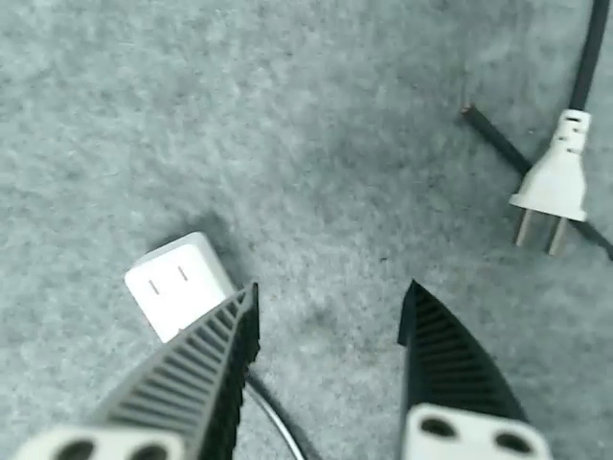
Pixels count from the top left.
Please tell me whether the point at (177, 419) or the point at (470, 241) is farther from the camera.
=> point at (470, 241)
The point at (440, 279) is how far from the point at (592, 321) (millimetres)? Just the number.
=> 62
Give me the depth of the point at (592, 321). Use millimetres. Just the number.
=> 169
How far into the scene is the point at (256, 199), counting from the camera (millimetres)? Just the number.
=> 160
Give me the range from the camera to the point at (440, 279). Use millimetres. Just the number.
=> 165
